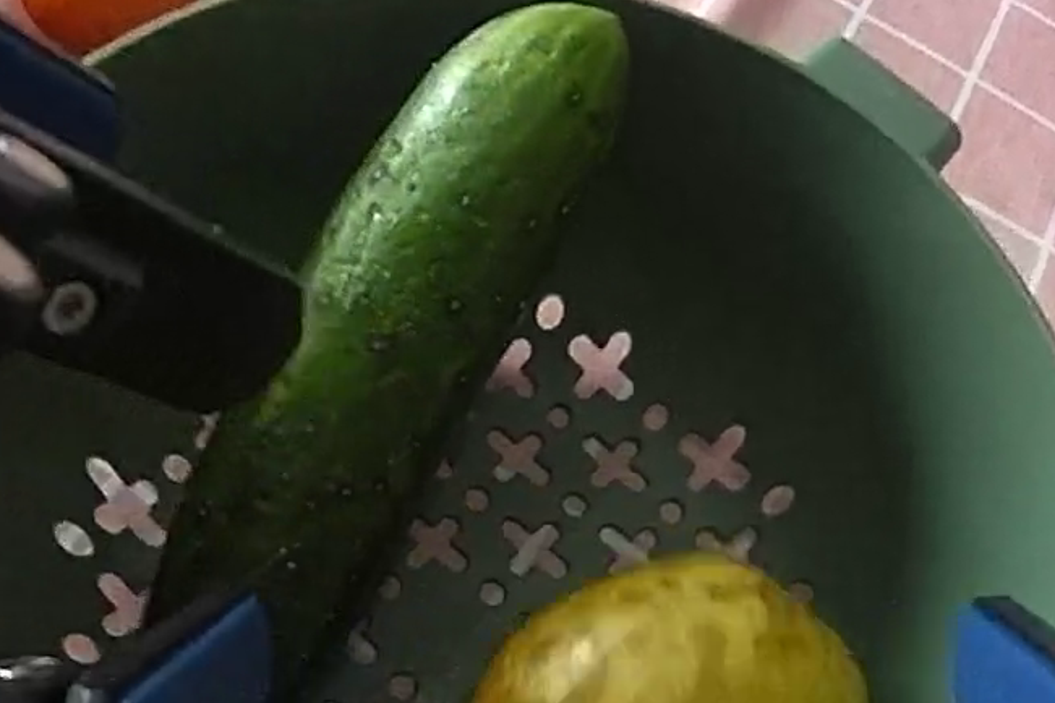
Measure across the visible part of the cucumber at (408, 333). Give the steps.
Physical size ≈ 3.3 cm
Edges: (304, 275), (485, 376)
Size in pixels = √((485 - 304)² + (376 - 275)²) = 207 px
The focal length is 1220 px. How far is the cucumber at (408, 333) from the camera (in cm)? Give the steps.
Depth = focal length · physical size / size in pixels = 1220 · 3.3 / 207 = 19.4 cm
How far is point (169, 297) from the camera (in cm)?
10.9
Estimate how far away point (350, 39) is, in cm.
20.5
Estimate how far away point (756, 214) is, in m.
0.224
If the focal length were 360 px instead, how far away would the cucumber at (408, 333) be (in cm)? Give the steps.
Depth = focal length · physical size / size in pixels = 360 · 3.3 / 207 = 5.7 cm
